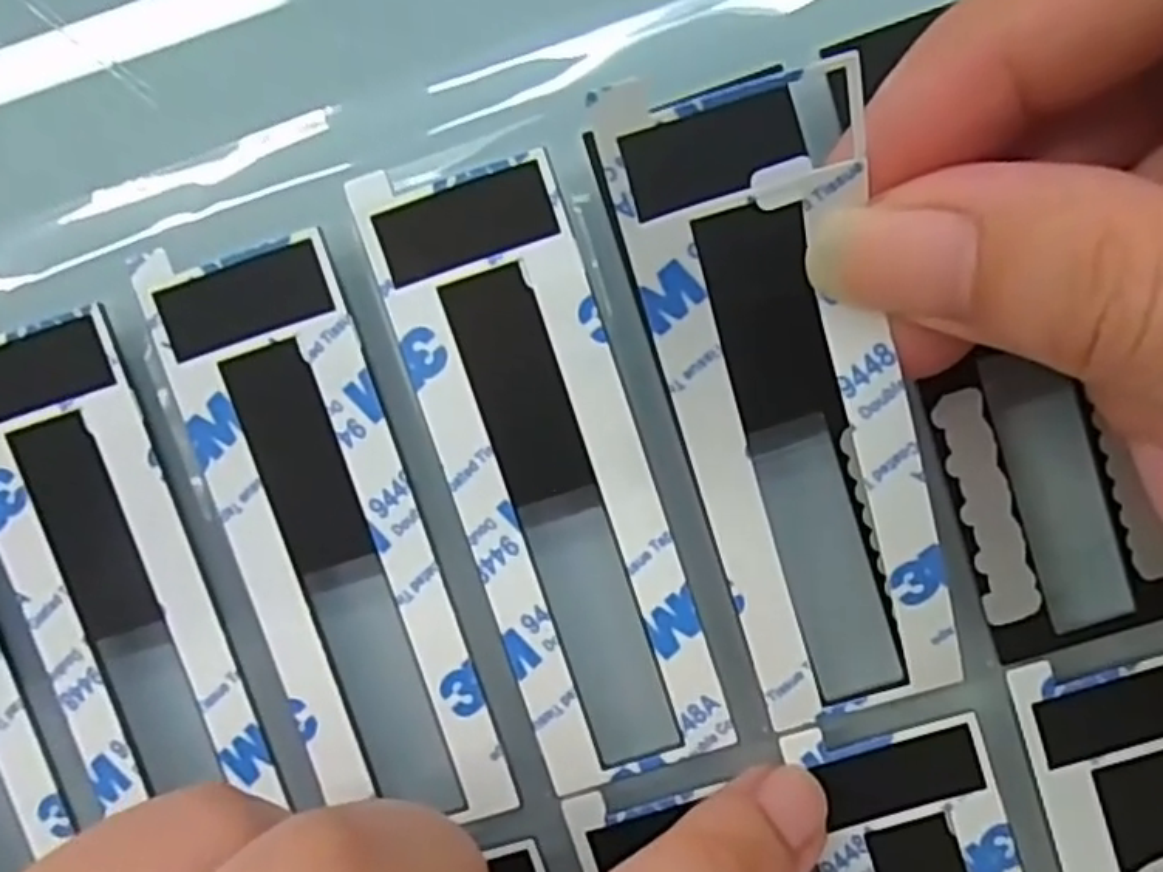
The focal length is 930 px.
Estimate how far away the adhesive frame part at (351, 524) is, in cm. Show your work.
Endpoints: (254, 252), (455, 819)
Real span ≈ 8.4 cm
Span in the image = √((455 - 254)² + (819 - 252)²) = 602 px
Distance = focal length × real span / span in the image = 930 × 8.4 / 602 = 13.0 cm
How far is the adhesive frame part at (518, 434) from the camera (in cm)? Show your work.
Endpoints: (445, 181), (642, 772)
Real span ≈ 8.6 cm
Span in the image = √((642 - 445)² + (772 - 181)²) = 623 px
Distance = focal length × real span / span in the image = 930 × 8.6 / 623 = 12.8 cm
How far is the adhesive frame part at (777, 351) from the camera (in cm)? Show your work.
Endpoints: (724, 88), (830, 715)
Real span ≈ 7.9 cm
Span in the image = √((830 - 724)² + (715 - 88)²) = 636 px
Distance = focal length × real span / span in the image = 930 × 7.9 / 636 = 11.6 cm
